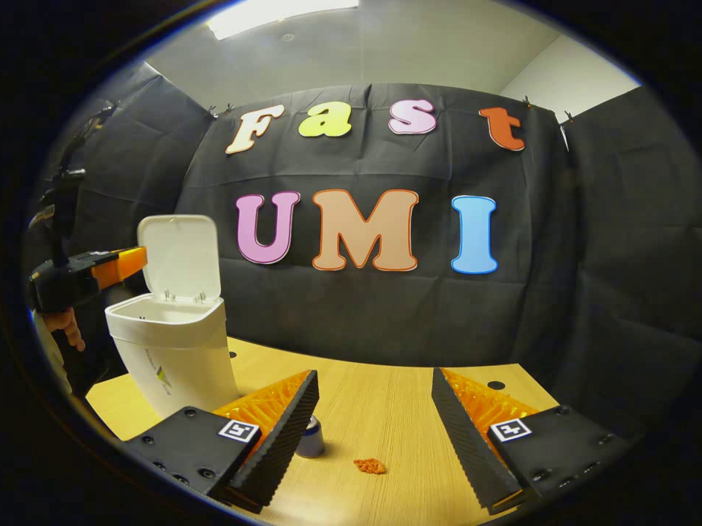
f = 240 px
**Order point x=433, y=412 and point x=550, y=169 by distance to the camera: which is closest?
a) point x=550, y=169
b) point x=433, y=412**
b

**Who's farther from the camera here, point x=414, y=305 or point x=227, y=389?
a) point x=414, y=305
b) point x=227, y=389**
a

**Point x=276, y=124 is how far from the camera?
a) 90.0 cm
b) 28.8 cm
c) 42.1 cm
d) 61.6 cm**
a

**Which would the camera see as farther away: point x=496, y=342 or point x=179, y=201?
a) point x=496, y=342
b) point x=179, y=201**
b

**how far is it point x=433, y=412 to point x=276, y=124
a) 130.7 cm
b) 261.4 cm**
a

